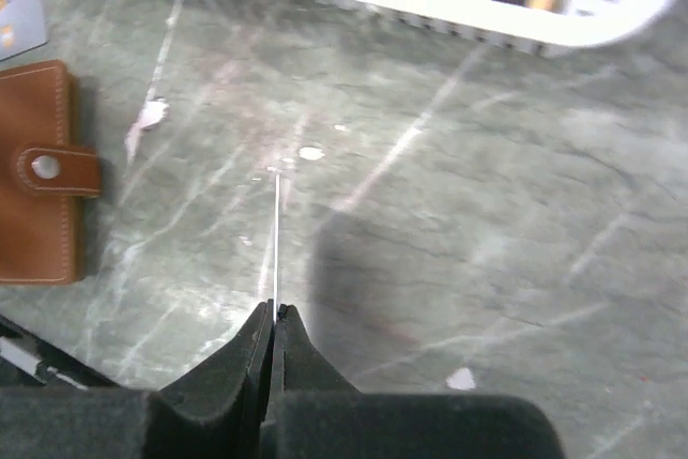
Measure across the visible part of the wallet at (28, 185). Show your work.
Physical size ≈ 10.3 cm
Opposite edges: (26, 65), (31, 283)
Size in pixels = sqrt((31 - 26)^2 + (283 - 65)^2) = 218 px
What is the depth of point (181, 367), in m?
0.215
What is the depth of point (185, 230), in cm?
21.1
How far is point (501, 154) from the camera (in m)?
0.168
